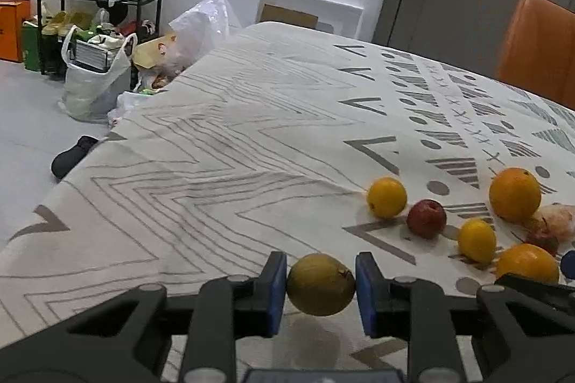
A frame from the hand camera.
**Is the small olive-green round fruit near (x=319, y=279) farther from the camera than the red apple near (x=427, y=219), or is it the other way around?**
The red apple.

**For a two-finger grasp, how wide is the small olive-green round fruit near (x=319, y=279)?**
2.3 cm.

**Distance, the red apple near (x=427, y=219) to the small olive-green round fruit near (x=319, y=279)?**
12.2 cm.

